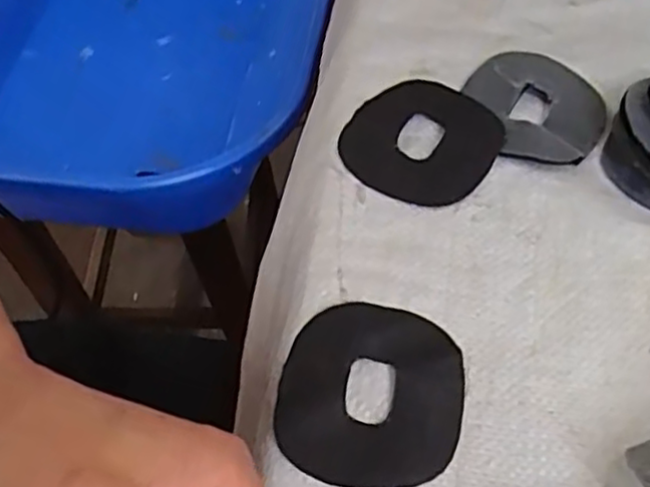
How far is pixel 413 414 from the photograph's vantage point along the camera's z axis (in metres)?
0.284

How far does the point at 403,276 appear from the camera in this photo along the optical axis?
0.324m

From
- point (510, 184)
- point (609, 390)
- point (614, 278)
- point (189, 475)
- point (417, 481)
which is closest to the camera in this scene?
point (189, 475)

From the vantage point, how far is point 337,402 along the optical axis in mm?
286

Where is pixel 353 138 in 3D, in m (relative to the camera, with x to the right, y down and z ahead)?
(0.016, -0.053, 0.367)

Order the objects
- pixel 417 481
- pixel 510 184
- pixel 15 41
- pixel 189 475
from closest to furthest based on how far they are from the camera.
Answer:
pixel 189 475 → pixel 417 481 → pixel 510 184 → pixel 15 41

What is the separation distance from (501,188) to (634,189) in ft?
0.225

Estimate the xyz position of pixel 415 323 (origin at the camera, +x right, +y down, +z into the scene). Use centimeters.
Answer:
(4.1, 3.6, 30.9)

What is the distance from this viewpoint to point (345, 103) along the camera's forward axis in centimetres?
39.1

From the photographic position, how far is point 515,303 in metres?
0.316

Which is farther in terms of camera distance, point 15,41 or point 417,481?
point 15,41

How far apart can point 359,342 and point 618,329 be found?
0.118m

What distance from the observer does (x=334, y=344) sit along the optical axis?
0.987 ft

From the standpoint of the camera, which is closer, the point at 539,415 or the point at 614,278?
the point at 539,415

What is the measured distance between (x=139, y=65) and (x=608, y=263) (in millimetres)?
646

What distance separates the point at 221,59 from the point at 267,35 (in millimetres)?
60

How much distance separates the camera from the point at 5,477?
0.590ft

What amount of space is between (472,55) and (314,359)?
8.42 inches

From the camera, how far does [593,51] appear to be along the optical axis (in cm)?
42.5

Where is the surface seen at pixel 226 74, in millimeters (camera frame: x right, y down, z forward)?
(-108, -186, 820)

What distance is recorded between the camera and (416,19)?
0.435m

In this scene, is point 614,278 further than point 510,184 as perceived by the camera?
No

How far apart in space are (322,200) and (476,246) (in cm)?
7.9
